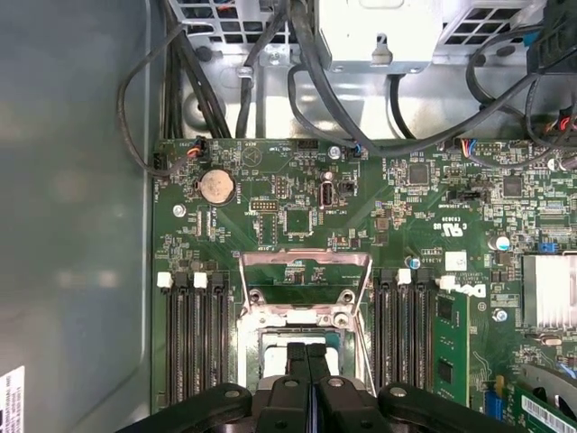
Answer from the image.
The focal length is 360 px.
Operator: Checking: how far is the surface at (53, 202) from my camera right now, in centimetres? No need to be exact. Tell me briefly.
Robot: In this image, the depth of the surface at (53, 202) is roughly 13 centimetres.
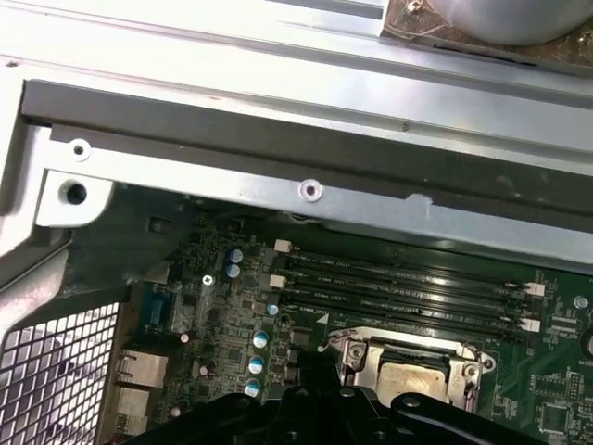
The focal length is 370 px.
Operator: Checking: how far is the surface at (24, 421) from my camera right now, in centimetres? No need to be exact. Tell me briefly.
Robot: In this image, the depth of the surface at (24, 421) is roughly 13 centimetres.
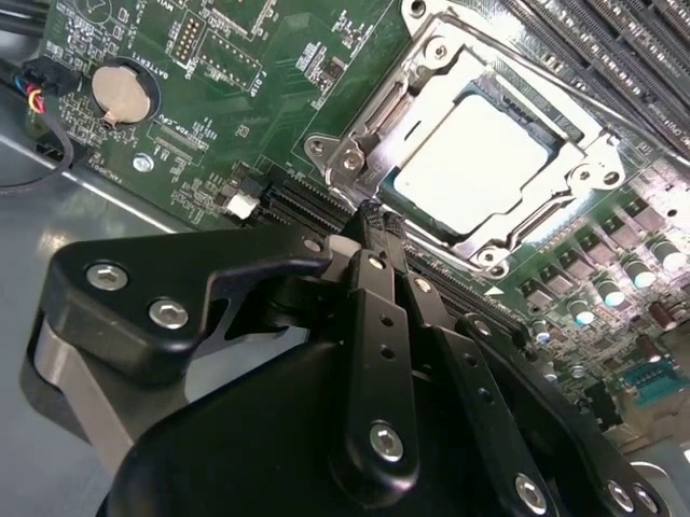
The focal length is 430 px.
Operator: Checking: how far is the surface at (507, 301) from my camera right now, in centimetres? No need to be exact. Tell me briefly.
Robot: In this image, the depth of the surface at (507, 301) is roughly 20 centimetres.
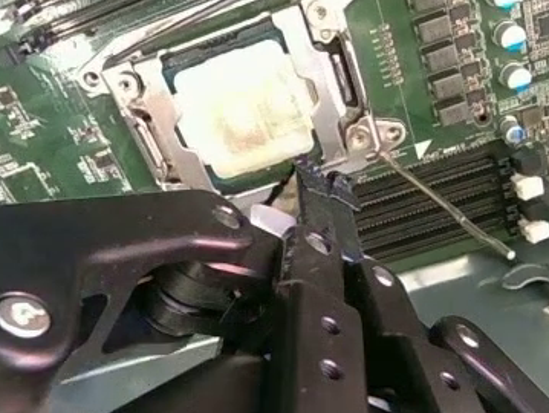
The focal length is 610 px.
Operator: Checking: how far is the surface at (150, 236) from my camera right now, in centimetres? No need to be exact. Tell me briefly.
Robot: In this image, the depth of the surface at (150, 236) is roughly 10 centimetres.
